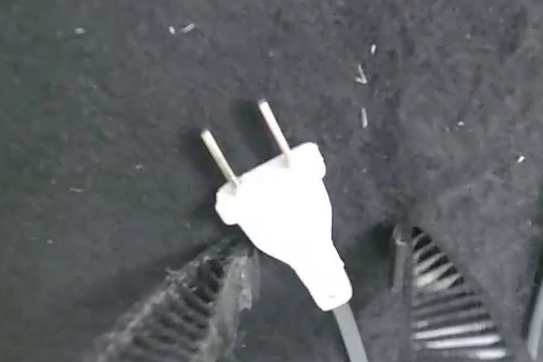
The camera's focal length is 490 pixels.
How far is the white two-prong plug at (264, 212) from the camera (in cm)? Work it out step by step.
Actual size ~ 2.4 cm
Edge pixels: (225, 221), (329, 198)
Apparent size = sqrt((329 - 225)**2 + (221 - 198)**2) = 107 px
Distance = focal length * actual size / apparent size = 490 * 2.4 / 107 = 11.0 cm
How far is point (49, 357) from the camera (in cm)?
12.0
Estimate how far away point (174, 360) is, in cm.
8.4
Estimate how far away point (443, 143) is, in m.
0.110
